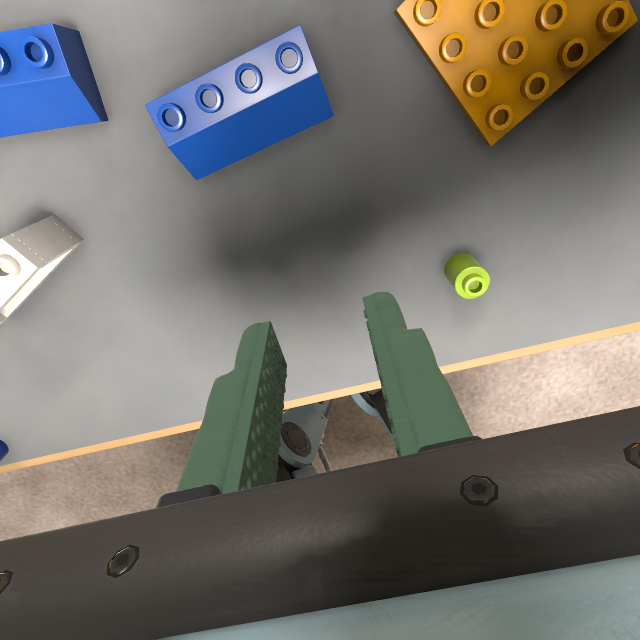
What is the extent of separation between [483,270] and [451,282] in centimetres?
1.5

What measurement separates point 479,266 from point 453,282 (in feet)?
0.043

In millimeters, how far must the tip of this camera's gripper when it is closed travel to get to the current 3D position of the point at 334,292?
65

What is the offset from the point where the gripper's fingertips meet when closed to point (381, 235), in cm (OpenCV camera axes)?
(2.8, -4.4, 4.9)

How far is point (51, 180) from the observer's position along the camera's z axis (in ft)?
0.621

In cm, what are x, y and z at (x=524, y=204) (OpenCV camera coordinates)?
(9.3, -5.3, 19.6)

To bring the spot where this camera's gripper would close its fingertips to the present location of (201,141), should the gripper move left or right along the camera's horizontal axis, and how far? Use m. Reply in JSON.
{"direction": "left", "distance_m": 0.047}

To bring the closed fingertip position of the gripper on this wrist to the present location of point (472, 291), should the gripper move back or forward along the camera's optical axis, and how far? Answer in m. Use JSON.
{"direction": "forward", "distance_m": 0.039}

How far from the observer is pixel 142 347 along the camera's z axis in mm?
229

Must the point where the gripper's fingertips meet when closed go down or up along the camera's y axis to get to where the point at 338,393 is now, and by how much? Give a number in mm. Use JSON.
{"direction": "down", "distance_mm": 37}

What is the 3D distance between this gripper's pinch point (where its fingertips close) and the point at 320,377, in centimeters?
9.0

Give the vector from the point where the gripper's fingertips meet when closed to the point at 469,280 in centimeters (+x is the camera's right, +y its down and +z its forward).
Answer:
(6.4, -2.2, 3.5)

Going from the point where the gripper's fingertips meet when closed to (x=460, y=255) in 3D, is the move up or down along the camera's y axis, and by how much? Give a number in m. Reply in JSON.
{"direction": "up", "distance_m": 0.035}

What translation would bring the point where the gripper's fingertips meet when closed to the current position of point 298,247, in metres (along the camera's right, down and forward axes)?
(-0.011, -0.039, 0.052)

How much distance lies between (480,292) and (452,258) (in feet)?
0.078

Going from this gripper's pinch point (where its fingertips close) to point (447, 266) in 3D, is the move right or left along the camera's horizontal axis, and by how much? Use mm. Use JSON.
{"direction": "right", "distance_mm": 60}

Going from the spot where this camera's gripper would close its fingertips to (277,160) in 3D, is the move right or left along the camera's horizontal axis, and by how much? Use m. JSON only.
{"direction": "left", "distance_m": 0.020}

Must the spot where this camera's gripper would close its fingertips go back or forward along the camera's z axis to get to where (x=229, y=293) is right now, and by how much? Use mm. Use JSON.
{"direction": "forward", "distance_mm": 62}

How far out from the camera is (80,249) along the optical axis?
0.204m

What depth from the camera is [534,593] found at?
4.3 cm
